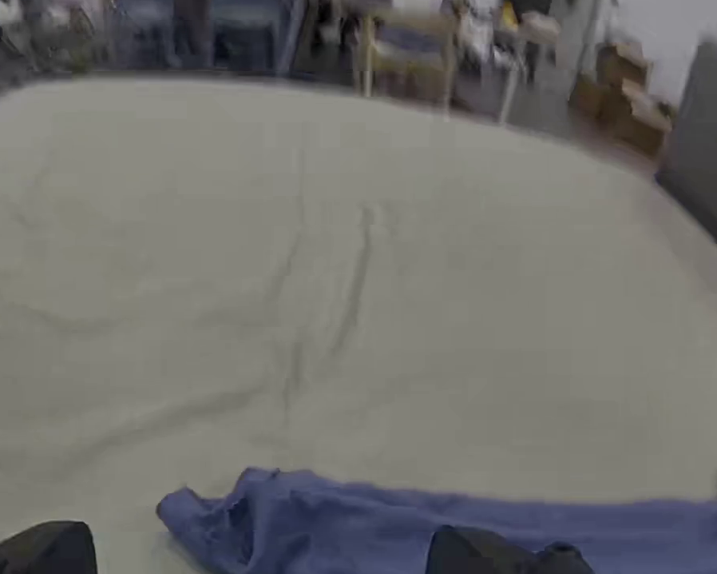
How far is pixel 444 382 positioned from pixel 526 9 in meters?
7.137

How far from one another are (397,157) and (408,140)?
12.7 cm

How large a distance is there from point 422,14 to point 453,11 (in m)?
0.262

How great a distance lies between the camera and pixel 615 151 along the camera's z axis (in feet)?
13.499

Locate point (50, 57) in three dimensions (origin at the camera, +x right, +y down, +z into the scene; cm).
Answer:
(-240.5, -199.3, 286.4)

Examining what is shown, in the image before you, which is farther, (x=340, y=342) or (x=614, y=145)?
(x=614, y=145)

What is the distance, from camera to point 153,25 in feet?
9.094

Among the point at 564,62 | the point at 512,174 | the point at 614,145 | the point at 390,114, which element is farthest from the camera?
the point at 564,62

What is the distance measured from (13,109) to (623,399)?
1.393 m

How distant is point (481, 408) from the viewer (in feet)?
1.342

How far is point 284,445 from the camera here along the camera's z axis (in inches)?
13.18

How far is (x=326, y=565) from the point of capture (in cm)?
23.9

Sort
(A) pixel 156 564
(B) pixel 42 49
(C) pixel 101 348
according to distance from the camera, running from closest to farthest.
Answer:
1. (A) pixel 156 564
2. (C) pixel 101 348
3. (B) pixel 42 49

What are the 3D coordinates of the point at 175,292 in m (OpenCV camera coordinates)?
(-0.190, 0.004, 0.446)

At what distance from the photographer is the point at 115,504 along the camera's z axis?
0.259 meters

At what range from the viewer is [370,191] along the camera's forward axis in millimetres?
714

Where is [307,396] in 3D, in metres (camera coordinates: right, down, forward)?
(-0.043, 0.093, 0.378)

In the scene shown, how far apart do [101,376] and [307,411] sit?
18.3cm

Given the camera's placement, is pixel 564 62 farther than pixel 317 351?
Yes

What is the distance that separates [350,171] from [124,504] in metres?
0.628

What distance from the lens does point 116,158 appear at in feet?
2.239

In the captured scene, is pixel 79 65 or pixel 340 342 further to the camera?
pixel 79 65

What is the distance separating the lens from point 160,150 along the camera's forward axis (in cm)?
72.6
